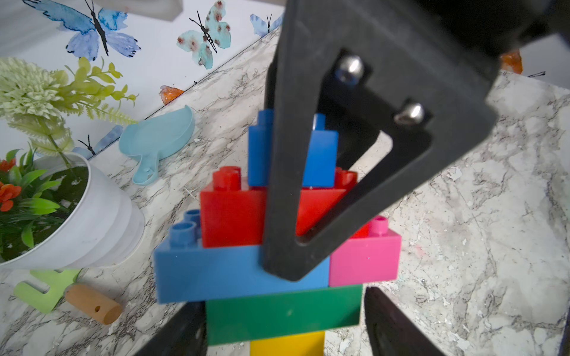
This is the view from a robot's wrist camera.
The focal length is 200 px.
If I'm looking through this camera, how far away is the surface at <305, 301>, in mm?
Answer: Approx. 77 mm.
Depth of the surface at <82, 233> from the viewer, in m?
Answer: Approx. 0.222 m.
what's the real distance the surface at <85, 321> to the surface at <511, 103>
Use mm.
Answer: Approx. 764 mm.
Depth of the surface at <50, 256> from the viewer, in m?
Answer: Approx. 0.205 m.
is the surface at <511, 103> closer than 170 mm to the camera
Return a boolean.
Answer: False
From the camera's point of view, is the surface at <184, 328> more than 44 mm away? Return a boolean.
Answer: True
